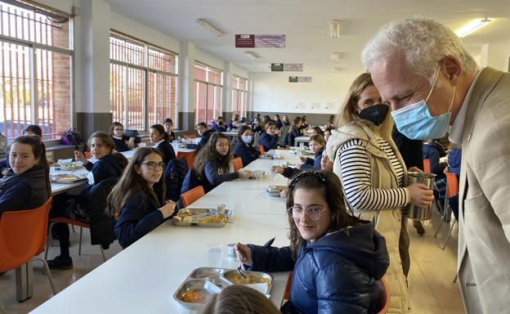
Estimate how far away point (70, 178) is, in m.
3.852
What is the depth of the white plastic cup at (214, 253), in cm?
184.1
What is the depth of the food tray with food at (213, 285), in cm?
156.6
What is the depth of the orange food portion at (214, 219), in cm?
244.8
